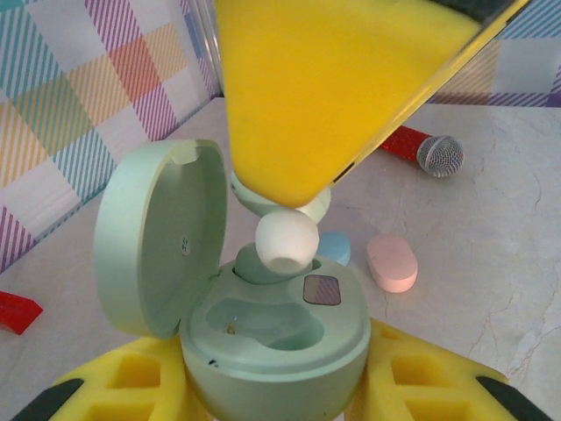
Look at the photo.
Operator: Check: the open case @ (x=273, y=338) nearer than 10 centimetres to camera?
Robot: Yes.
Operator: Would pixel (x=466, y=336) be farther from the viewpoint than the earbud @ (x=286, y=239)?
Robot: Yes.
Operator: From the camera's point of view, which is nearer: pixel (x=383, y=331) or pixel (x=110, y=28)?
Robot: Pixel (x=383, y=331).
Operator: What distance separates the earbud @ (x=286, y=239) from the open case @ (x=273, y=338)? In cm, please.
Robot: 2.1 centimetres.
